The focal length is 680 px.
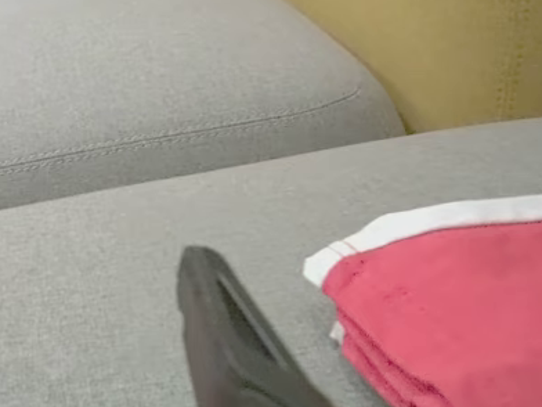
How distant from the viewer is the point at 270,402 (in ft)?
0.266

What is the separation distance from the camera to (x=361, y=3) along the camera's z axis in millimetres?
656

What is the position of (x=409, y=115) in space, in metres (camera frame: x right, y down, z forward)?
(0.103, -0.069, 0.607)

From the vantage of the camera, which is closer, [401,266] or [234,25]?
[401,266]

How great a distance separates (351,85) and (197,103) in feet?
0.395

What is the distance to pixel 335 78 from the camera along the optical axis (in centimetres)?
57.1

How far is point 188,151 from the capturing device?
511mm

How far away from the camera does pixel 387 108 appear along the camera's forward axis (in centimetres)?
58.0

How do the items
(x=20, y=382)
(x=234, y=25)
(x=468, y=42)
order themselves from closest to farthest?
(x=20, y=382) < (x=468, y=42) < (x=234, y=25)

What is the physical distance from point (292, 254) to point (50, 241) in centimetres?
11.0

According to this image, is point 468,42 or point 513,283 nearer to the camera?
point 513,283

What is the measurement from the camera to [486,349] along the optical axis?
19.9 centimetres

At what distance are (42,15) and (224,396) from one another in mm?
684

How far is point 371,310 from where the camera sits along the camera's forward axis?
0.225 m

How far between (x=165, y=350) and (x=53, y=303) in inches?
2.16

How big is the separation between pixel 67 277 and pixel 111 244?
1.32 inches

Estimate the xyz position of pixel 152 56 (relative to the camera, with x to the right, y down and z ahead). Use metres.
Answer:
(-0.096, -0.125, 0.580)

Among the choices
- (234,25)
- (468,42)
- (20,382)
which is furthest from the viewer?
(234,25)

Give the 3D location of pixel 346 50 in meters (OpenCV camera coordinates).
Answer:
(0.059, -0.129, 0.632)

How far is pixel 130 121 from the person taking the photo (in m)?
0.510

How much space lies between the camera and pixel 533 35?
1.703 ft

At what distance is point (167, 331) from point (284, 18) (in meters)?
0.479

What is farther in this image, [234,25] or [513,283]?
[234,25]
